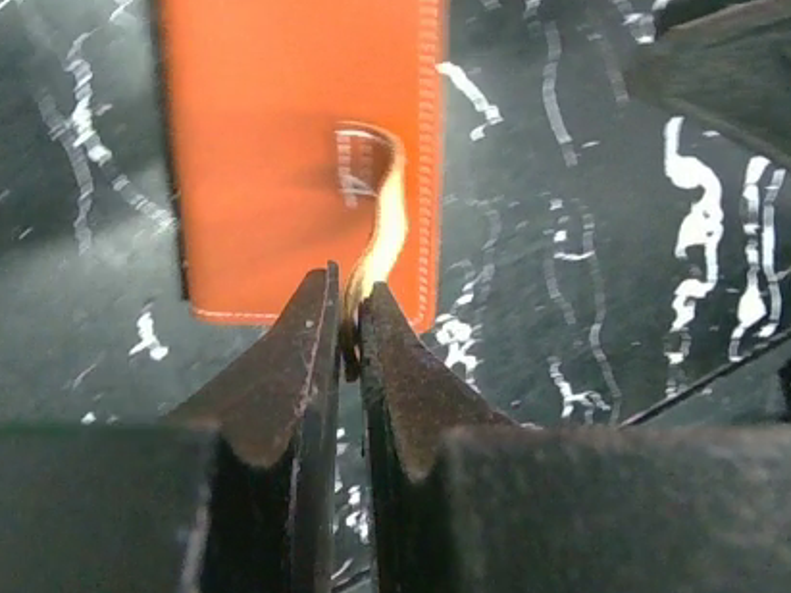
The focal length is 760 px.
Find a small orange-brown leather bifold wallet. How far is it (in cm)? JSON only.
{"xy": [306, 45], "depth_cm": 19.8}
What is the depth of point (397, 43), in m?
0.197
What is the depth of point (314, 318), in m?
0.117
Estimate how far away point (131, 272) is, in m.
0.223
